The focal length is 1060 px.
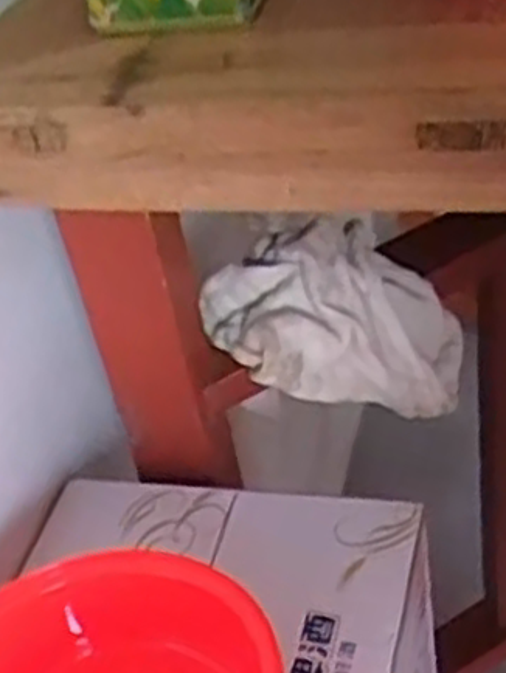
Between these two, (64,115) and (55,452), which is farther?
(55,452)

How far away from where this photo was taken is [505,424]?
3.047 feet

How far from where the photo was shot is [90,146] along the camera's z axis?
1.611 feet

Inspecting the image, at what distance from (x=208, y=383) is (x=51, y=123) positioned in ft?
0.671

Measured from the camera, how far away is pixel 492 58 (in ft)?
1.450

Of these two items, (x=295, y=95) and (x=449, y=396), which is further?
(x=449, y=396)

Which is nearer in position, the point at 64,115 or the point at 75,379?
the point at 64,115

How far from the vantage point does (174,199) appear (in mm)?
505

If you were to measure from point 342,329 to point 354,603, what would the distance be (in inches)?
6.69

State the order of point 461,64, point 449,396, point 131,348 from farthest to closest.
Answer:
point 449,396 → point 131,348 → point 461,64

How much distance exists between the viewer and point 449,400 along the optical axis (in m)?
0.665

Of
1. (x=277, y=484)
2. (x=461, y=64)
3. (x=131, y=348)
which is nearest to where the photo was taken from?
(x=461, y=64)

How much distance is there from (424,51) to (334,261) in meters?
0.206

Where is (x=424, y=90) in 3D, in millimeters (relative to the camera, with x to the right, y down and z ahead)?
(69, -98, 435)

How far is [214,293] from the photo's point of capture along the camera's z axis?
0.680 metres

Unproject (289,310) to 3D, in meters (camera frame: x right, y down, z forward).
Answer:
(0.022, -0.015, 0.644)

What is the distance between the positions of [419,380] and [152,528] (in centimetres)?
18.4

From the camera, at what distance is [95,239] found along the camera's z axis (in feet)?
1.826

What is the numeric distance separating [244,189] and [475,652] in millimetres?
671

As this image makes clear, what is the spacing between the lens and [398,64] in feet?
1.467

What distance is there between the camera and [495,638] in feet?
3.310

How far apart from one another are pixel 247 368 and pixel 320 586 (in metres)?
0.142

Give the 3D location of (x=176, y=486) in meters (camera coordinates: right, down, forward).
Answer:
(-0.048, 0.093, 0.652)
